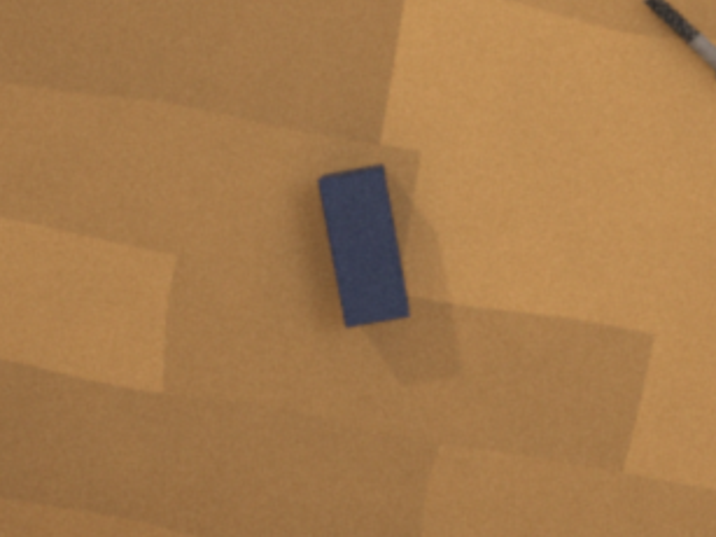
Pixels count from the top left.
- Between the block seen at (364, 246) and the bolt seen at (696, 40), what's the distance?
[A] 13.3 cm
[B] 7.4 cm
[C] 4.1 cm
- [A] 13.3 cm
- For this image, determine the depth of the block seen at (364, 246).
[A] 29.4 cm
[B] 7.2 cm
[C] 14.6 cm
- [A] 29.4 cm
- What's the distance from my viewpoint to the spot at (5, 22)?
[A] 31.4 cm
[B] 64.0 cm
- [A] 31.4 cm
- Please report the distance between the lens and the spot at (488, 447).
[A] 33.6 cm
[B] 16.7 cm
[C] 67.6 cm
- [A] 33.6 cm
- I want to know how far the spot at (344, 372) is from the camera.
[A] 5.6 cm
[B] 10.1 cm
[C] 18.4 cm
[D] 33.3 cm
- [D] 33.3 cm
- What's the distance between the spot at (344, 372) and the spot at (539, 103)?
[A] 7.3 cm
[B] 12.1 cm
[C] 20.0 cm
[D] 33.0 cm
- [B] 12.1 cm
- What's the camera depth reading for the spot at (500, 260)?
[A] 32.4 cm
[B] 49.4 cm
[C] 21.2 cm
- [A] 32.4 cm
